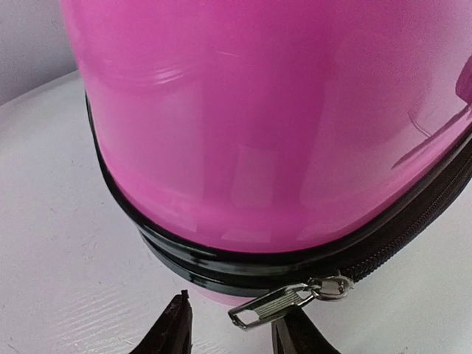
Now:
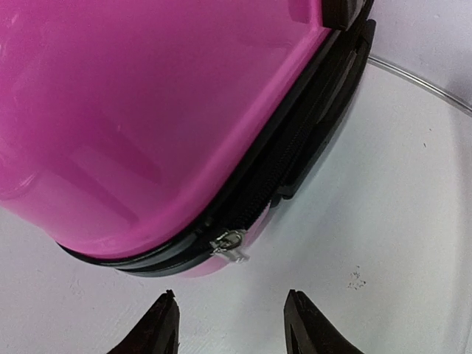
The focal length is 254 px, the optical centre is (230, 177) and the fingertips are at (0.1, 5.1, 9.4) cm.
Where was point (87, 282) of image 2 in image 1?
[105, 249]
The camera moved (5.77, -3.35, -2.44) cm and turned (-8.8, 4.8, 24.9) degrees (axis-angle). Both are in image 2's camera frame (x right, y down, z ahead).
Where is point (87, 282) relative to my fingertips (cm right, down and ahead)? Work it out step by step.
Match in image 1: (105, 249)
Lens distortion: too large to triangulate
Depth: about 22.4 cm
Right of the camera: about -15.2 cm
Down from the camera: about 11.0 cm
Offset = (right, down, depth) - fingertips = (-15.2, 11.0, 22.4) - (0.1, 5.1, 9.4) = (-15.3, 5.9, 13.0) cm
Between the fingers? no
